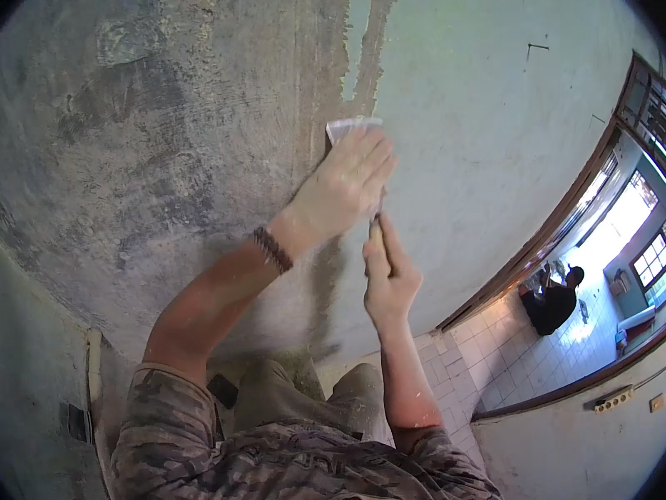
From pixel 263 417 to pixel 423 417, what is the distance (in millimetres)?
393

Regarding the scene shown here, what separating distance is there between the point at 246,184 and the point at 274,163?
1.70 inches

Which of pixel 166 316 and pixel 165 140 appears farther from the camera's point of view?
pixel 166 316

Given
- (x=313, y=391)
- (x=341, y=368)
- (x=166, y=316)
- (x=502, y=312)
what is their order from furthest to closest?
(x=502, y=312), (x=341, y=368), (x=313, y=391), (x=166, y=316)

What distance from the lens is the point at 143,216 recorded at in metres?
0.26

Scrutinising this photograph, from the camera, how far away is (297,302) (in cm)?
58.9

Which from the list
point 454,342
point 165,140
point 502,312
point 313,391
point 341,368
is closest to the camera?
point 165,140

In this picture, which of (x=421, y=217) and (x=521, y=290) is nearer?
(x=421, y=217)

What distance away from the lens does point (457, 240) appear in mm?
639

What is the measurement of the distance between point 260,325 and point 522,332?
245.6cm

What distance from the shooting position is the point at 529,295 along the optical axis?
211.9 centimetres

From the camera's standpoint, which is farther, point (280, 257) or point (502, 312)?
point (502, 312)

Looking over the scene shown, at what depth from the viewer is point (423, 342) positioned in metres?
1.73

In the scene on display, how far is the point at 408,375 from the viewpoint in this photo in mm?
302

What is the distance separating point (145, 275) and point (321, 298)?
39.8cm

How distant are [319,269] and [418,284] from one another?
25.1 centimetres

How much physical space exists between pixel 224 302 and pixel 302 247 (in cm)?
10.5

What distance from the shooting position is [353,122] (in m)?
0.27

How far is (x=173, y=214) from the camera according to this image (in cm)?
27.6

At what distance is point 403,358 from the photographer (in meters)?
0.30

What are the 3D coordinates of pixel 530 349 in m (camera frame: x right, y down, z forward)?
(1.920, 0.944, 1.789)

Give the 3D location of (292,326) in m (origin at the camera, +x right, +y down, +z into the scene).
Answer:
(-0.115, 0.220, 0.711)

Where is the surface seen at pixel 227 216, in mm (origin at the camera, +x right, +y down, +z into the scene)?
(-139, -45, 316)
